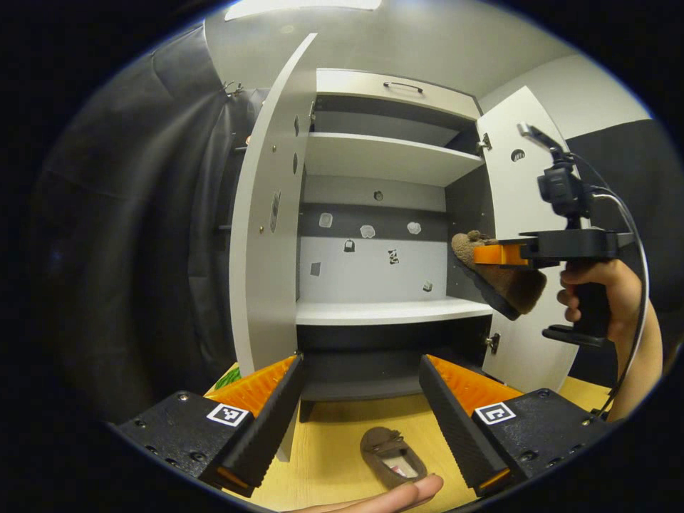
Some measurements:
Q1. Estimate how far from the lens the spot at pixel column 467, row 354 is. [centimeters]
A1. approx. 52.0 cm

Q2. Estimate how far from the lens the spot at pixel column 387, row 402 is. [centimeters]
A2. approx. 47.6 cm

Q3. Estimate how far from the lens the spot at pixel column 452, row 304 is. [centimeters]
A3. approx. 53.9 cm

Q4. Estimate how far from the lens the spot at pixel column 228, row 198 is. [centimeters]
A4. approx. 73.7 cm

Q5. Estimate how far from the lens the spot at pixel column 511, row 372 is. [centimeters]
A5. approx. 32.9 cm

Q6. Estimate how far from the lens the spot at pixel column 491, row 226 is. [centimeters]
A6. approx. 47.5 cm

